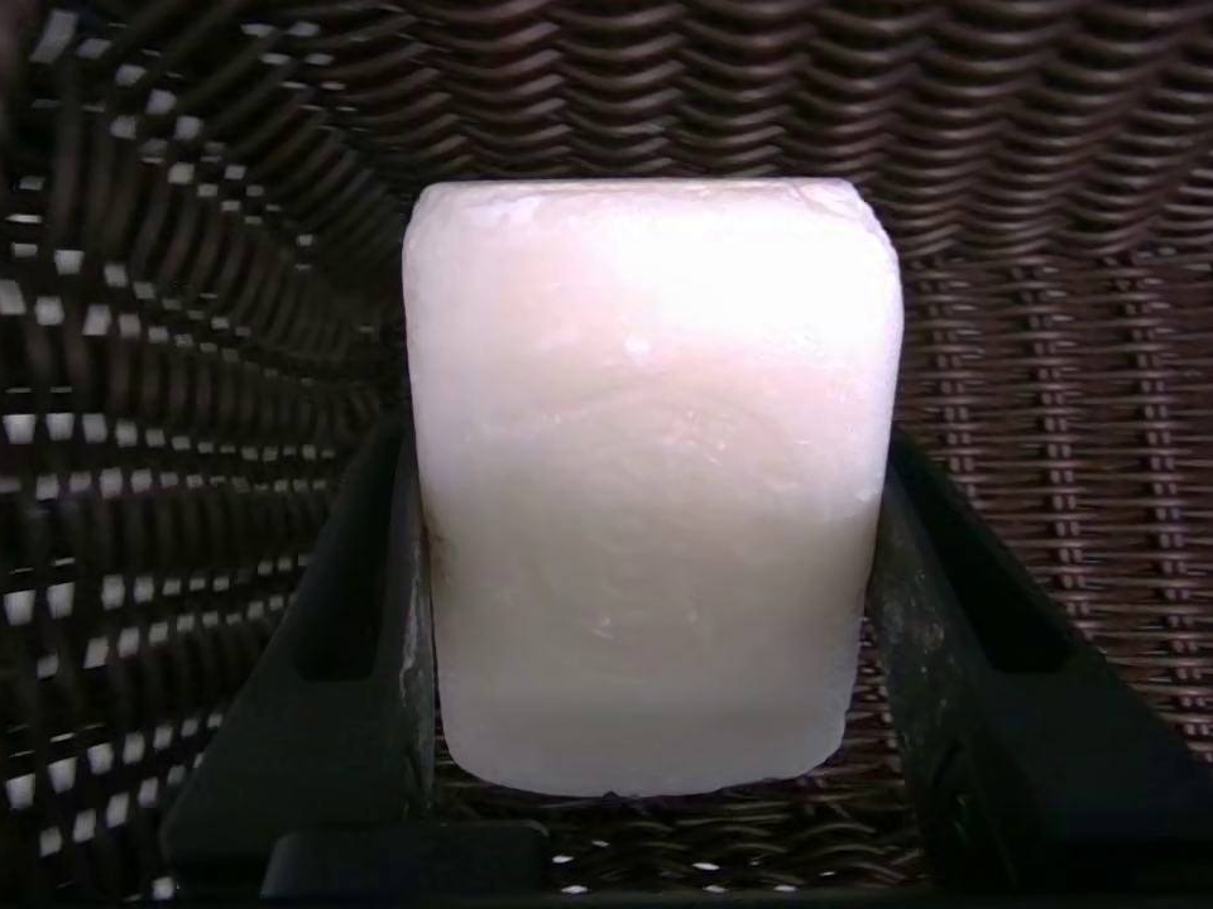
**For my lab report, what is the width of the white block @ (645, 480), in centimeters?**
about 6 centimeters

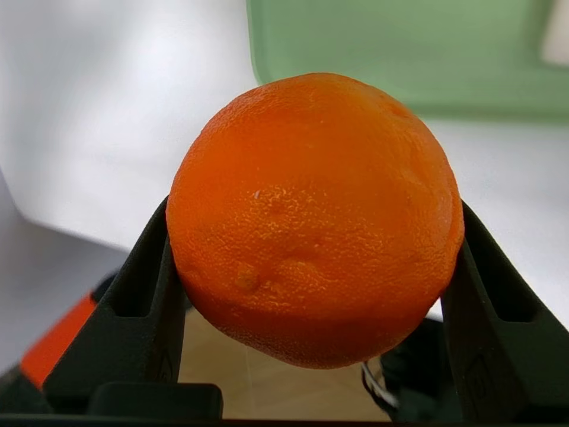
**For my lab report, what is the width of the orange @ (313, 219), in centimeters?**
about 6 centimeters

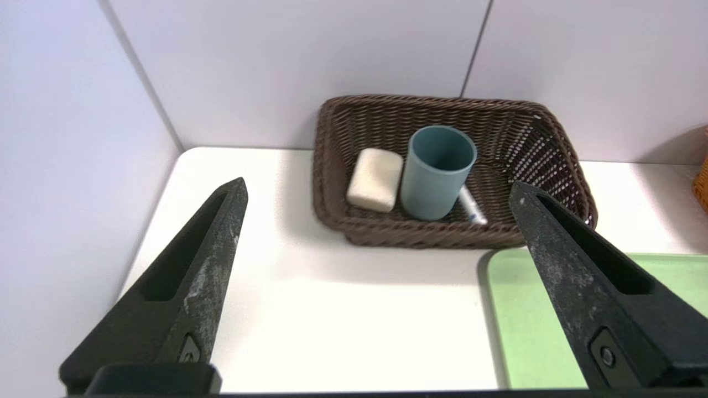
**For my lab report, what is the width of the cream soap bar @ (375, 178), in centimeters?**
about 6 centimeters

